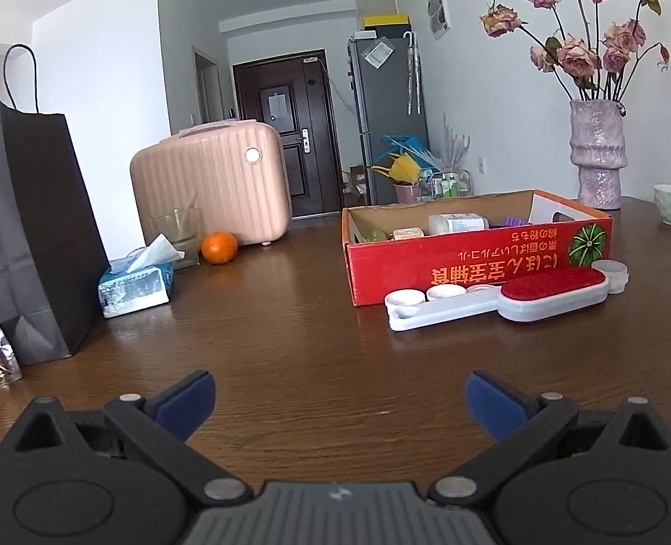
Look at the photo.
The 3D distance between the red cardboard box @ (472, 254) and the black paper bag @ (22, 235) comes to 0.50 meters.
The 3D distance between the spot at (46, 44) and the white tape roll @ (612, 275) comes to 3.91 meters.
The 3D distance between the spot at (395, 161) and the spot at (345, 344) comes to 2.73 meters.
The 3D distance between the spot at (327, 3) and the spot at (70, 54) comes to 2.92 meters.
